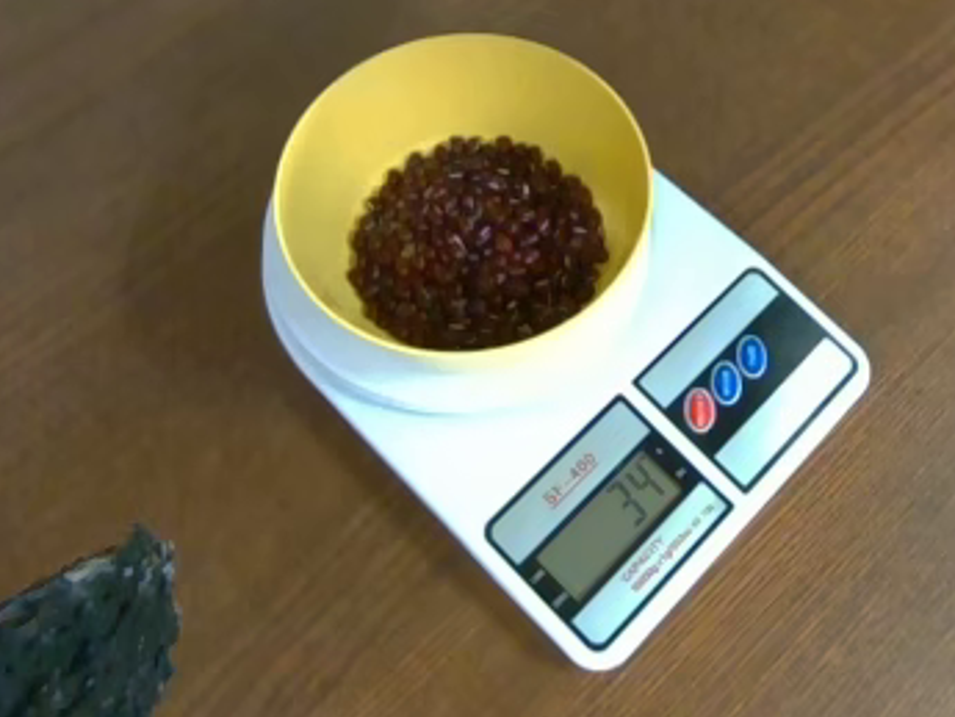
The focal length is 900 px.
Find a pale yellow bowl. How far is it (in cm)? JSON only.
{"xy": [452, 87], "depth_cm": 32.3}
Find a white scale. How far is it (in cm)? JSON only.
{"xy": [593, 488], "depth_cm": 30.8}
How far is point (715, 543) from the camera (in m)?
0.306
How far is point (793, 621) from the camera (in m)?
0.310
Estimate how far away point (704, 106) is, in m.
0.405
